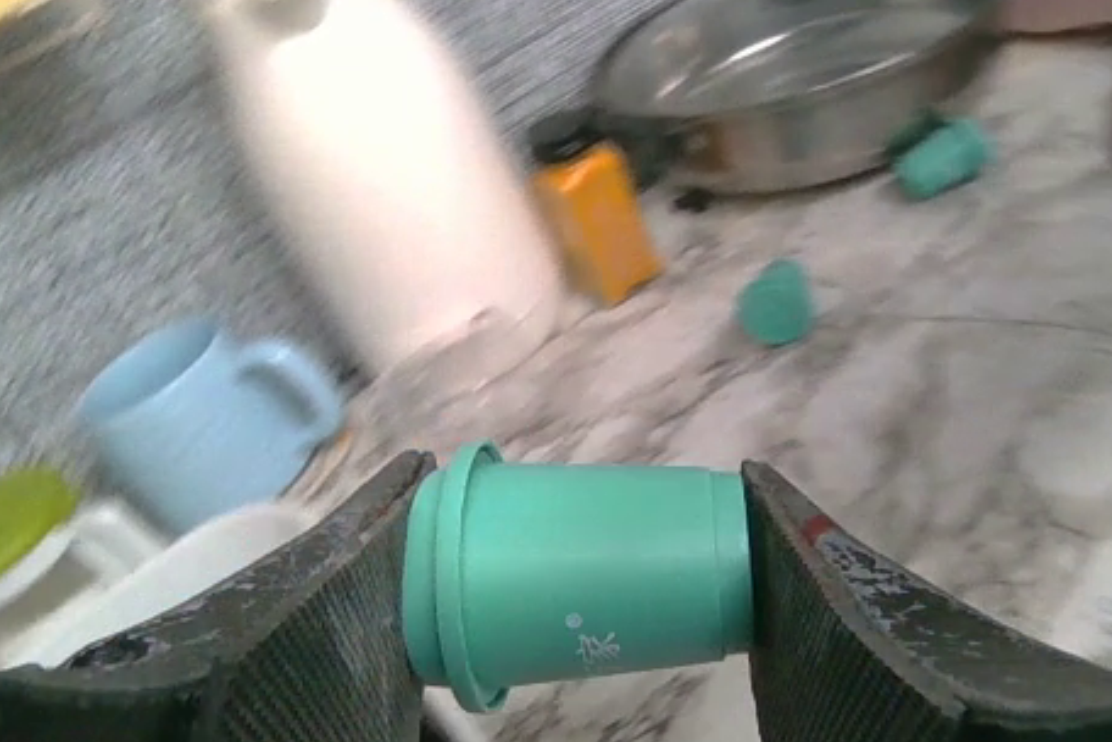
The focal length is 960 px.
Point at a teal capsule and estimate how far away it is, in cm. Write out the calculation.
Position in the image: (584, 582)
Endpoints: (576, 464), (576, 677)
Span in pixels = 677 − 464 = 213 px
Real span ≈ 2.7 cm
Depth = focal length × real span / span in pixels = 960 × 2.7 / 213 = 12.2 cm
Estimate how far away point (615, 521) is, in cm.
12.0
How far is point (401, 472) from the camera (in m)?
0.134
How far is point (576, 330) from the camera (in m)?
0.552
